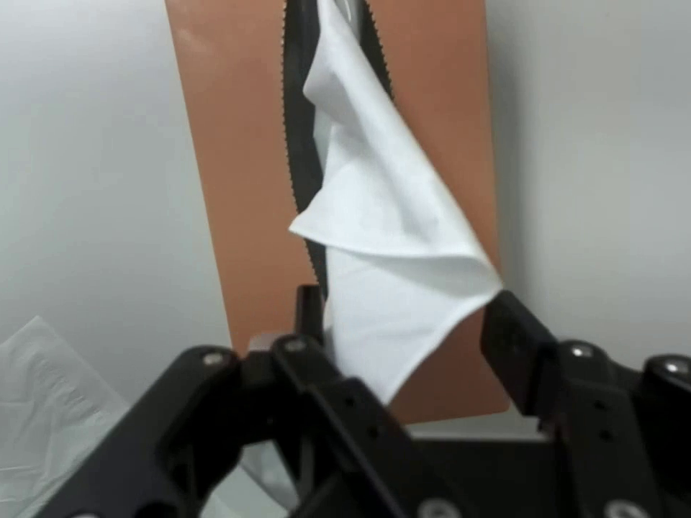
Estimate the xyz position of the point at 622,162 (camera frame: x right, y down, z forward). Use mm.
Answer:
(171, -60, 341)

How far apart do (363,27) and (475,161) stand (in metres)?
0.065

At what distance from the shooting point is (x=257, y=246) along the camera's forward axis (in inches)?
8.29

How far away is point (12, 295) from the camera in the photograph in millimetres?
333

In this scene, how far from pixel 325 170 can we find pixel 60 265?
0.229 m

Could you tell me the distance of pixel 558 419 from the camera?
0.102 meters

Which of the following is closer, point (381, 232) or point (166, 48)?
point (381, 232)

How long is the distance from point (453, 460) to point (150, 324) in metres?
0.294

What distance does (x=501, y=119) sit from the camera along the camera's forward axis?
12.99 inches

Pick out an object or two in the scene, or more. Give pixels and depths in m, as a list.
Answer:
- white table (48, 180): 0.317 m
- orange tissue box (245, 144): 0.200 m
- white tissue (386, 180): 0.168 m

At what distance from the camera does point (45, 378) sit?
1.140ft

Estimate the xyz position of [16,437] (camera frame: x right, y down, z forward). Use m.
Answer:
(-0.229, 0.125, 0.353)

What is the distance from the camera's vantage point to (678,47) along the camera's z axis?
1.073 ft

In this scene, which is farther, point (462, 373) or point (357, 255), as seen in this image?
point (462, 373)

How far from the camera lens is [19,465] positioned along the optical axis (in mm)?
356

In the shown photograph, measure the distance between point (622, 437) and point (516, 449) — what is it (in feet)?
0.055

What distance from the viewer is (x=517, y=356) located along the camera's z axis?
145 millimetres

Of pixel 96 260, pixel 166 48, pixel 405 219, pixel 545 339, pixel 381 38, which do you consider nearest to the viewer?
pixel 545 339
